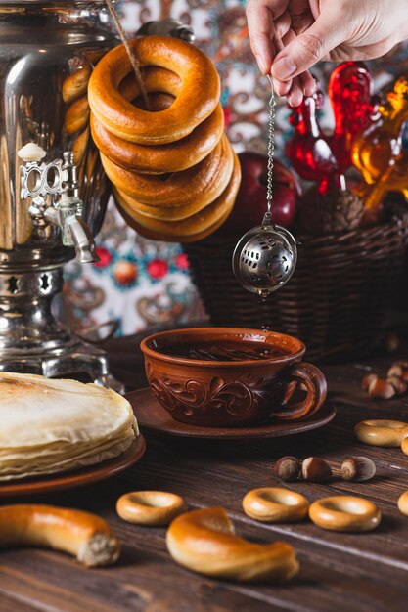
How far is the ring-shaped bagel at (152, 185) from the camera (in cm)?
95.3
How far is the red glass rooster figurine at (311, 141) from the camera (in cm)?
108.0
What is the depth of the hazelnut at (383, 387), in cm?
97.9
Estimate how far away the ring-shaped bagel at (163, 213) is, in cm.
99.2
